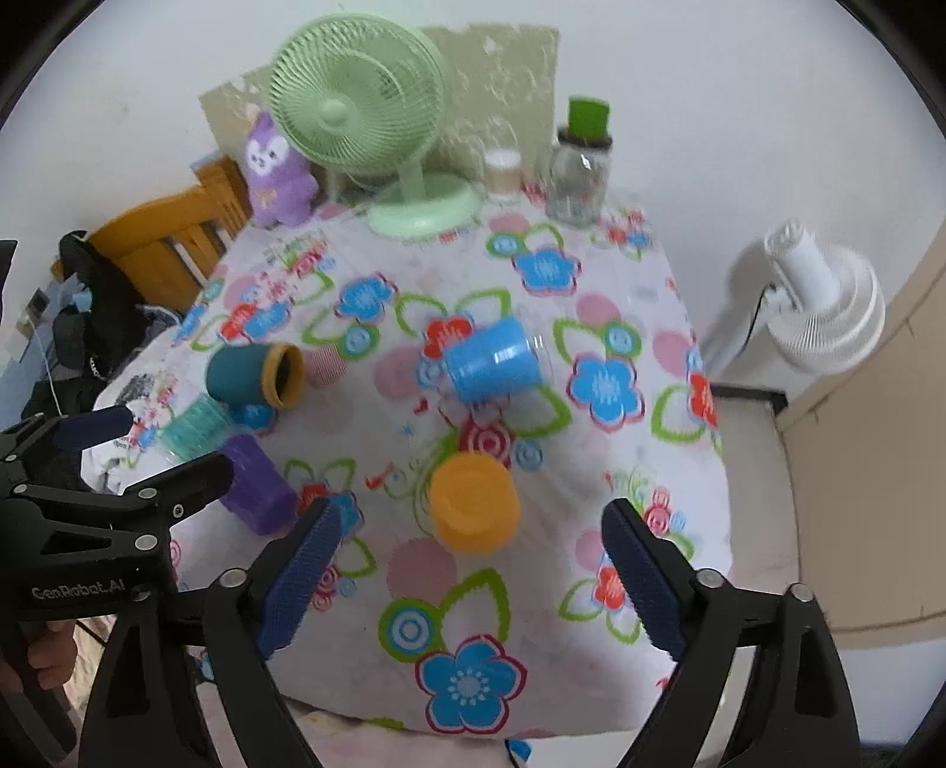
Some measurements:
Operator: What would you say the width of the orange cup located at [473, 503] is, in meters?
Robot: 0.056
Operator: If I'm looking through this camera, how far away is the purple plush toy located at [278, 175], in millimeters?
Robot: 430
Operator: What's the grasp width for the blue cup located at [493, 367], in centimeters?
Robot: 7.4
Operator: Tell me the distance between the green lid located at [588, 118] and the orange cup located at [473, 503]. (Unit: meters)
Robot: 0.441
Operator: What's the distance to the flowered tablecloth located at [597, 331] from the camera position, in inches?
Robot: 14.8
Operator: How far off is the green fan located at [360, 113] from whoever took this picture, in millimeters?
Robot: 265
